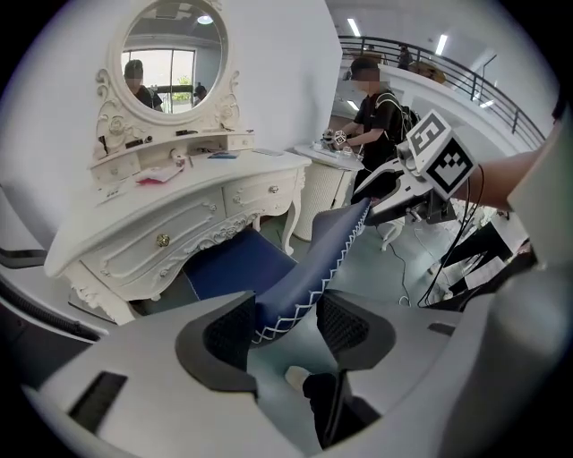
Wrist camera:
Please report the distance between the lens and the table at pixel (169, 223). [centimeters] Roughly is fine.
26cm from the camera.
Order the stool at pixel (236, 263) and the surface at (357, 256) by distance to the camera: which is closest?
The stool at pixel (236, 263) is nearer the lens.
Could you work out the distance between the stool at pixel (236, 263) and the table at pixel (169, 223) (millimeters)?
That's roughly 334mm.
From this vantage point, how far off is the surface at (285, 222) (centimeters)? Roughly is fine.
The surface at (285, 222) sits about 145cm away.
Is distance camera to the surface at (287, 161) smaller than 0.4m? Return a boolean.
false
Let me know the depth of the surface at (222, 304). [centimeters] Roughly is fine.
Close to 7cm.
